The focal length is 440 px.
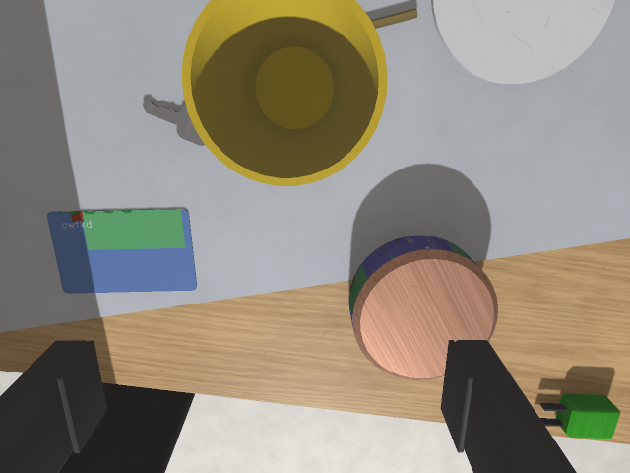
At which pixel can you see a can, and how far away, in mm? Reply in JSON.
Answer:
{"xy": [419, 304], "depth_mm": 249}

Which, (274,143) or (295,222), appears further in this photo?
(295,222)

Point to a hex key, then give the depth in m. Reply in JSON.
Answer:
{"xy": [395, 18], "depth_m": 0.231}

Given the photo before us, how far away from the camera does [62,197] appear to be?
10.35 inches

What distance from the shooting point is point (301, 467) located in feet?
3.64

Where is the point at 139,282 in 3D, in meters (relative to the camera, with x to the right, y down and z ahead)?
(-0.112, 0.029, 0.280)

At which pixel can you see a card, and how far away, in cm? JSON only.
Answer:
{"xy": [123, 250], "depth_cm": 27.3}

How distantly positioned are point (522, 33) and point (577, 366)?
0.22 meters

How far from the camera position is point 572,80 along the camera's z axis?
246mm

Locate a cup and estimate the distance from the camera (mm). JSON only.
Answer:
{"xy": [284, 86], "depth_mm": 241}

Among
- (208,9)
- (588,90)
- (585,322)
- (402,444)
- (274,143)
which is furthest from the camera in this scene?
(402,444)

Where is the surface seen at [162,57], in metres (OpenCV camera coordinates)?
(-0.083, -0.098, 0.240)

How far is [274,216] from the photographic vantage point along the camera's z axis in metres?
0.27

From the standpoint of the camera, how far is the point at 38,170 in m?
0.26

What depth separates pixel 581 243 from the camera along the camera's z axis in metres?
0.28

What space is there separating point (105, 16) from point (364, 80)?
0.513 feet

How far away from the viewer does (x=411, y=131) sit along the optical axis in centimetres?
25.3

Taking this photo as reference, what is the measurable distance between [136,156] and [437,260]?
0.18 meters

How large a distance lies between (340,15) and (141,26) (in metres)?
0.13

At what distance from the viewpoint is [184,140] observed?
9.98 inches

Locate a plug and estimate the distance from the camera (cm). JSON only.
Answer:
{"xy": [584, 416], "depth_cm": 29.6}
